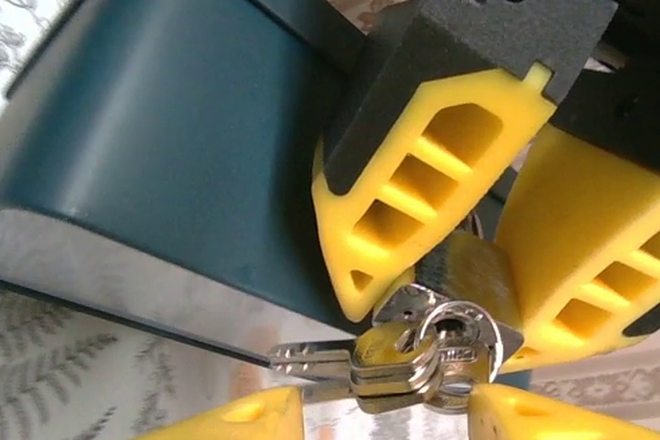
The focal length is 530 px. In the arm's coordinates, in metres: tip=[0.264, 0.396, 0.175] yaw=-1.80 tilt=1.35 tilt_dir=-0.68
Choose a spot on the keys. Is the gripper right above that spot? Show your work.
Keys: at (378, 361)
Spot straight below the gripper: (388, 409)
Gap right in the picture ≈ 0.001 m
Gap up in the picture ≈ 0.009 m
Picture right, in the arm's axes = (cos(yaw), sin(yaw)) = (cos(-1.80), sin(-1.80)) = (-0.227, -0.974)
Picture up, in the arm's axes = (-sin(yaw), cos(yaw)) = (0.974, -0.227)
Move = gap right · picture right + gap up · picture up = 0.001 · (-0.227, -0.974) + 0.009 · (0.974, -0.227) = (0.009, -0.003) m
Target = tip + move = (0.264, 0.396) + (0.009, -0.003) = (0.273, 0.393) m
Distance to move = √(0.009² + (-0.003)²) = 0.009 m
Lined up (within 0.02 m)? 0.009 < 0.02, so yes
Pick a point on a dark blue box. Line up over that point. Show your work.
Dark blue box: at (149, 116)
Spot straight below the gripper: (388, 409)
Gap right in the picture ≈ -0.048 m
Gap up in the picture ≈ 0.041 m
Picture right, in the arm's axes = (cos(yaw), sin(yaw)) = (cos(-1.80), sin(-1.80)) = (-0.227, -0.974)
Picture up, in the arm's axes = (-sin(yaw), cos(yaw)) = (0.974, -0.227)
Move = gap right · picture right + gap up · picture up = -0.048 · (-0.227, -0.974) + 0.041 · (0.974, -0.227) = (0.051, 0.037) m
Target = tip + move = (0.264, 0.396) + (0.051, 0.037) = (0.315, 0.433) m
Distance to move = √(0.051² + 0.037²) = 0.063 m
Lined up already (within 0.02 m)? 0.063 ≥ 0.02, so no
